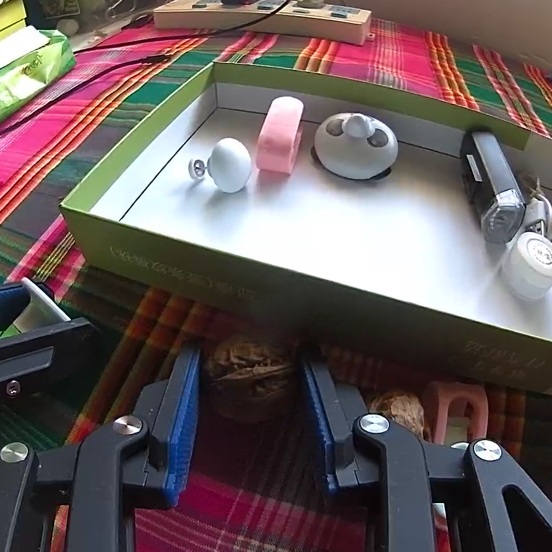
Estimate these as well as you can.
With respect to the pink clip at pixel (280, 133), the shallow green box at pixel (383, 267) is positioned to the right in the frame.
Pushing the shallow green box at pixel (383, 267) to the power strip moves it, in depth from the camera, farther
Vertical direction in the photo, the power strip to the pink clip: down.
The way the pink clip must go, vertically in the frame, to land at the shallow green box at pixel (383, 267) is down.
